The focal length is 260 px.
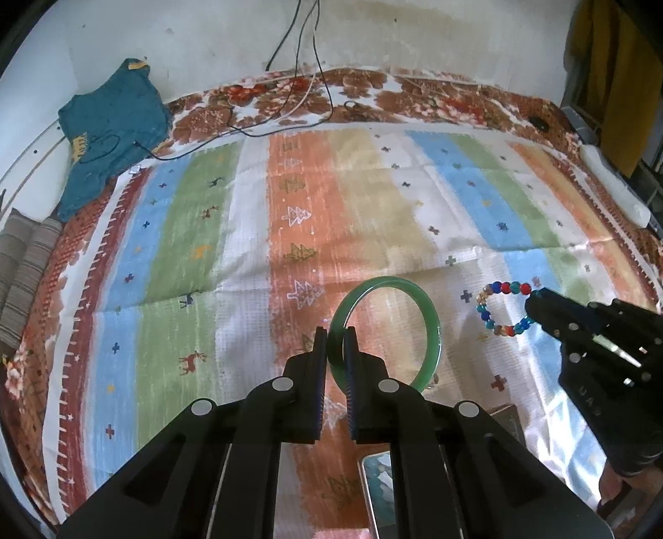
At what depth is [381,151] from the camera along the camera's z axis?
48.0 cm

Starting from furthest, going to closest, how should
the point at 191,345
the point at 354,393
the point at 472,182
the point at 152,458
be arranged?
1. the point at 472,182
2. the point at 191,345
3. the point at 354,393
4. the point at 152,458

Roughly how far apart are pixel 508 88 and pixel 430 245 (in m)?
1.041

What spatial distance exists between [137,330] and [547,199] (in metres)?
0.806

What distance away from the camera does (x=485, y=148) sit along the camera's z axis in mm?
529

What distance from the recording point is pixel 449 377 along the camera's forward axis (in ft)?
0.789

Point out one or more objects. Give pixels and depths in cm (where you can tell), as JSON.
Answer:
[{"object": "striped cloth", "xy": [245, 248], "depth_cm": 33.8}, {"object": "green bangle", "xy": [430, 324]}, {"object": "bracelet", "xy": [487, 317]}, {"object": "teal garment", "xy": [115, 121]}, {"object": "mirrored lid", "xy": [378, 493], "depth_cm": 16.7}]

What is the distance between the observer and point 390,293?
11.65 inches

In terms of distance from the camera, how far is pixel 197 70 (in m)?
0.614

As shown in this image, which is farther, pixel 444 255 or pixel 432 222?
pixel 432 222

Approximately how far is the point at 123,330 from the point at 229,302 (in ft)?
0.557

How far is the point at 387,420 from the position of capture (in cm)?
6.8

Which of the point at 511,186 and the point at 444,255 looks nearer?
the point at 444,255

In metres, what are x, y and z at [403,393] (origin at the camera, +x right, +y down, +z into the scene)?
(0.023, 0.040, 0.074)

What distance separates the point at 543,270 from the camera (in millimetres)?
312

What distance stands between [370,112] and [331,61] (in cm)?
32.2

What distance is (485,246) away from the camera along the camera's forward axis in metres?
0.338

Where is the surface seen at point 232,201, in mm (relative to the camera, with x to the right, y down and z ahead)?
(-162, -112, 394)
